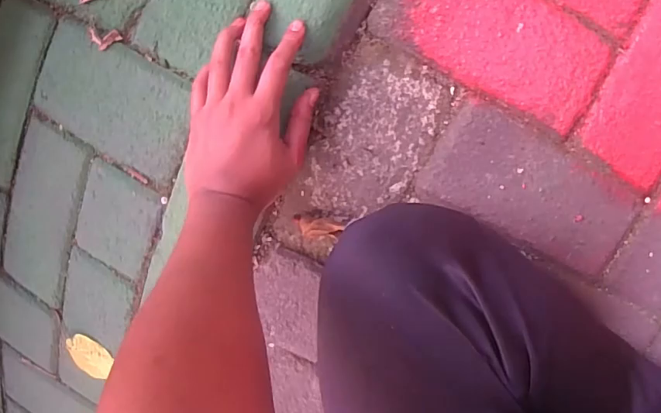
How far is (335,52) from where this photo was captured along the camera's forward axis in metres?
0.40

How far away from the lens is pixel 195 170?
38.8cm

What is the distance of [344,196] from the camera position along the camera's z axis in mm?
441

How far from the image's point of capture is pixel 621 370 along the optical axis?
346mm

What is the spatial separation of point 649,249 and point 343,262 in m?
0.32

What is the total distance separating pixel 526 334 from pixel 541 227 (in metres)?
0.14

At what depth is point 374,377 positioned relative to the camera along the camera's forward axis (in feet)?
1.03

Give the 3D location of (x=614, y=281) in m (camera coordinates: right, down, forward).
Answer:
(0.282, 0.078, 0.414)

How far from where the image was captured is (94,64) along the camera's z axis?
0.42 m

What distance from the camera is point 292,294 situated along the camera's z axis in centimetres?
46.6

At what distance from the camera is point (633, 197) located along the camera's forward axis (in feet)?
1.28

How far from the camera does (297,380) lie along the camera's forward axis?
1.623ft

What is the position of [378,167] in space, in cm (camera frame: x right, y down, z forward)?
(4.3, -3.5, 42.8)

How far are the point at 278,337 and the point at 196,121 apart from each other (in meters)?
0.23

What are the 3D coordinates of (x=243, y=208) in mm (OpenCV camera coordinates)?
(-67, 1, 361)
